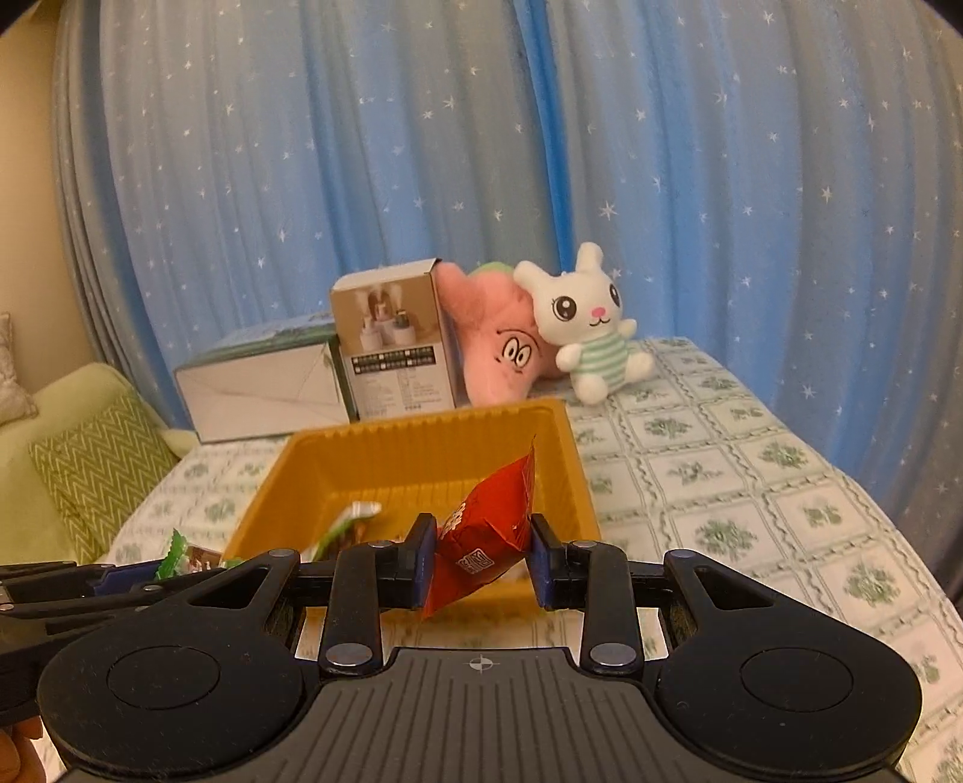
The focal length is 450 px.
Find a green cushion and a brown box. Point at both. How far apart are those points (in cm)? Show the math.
Green cushion: at (102, 466), depth ≈ 88.3 cm
Brown box: at (392, 327), depth ≈ 54.5 cm
Difference in the image plane ≈ 93.5 cm
Depth difference = 88.3 - 54.5 = 33.8 cm
Straight-line distance = sqrt(difference in the image plane^2 + depth difference^2) = sqrt(93.5^2 + 33.8^2) = 99.4 cm
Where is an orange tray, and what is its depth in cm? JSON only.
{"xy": [419, 463], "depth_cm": 43.3}
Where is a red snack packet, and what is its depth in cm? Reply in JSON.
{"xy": [483, 539], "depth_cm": 12.6}
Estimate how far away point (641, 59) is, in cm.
49.0
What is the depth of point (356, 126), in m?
0.706
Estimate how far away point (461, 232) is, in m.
0.761
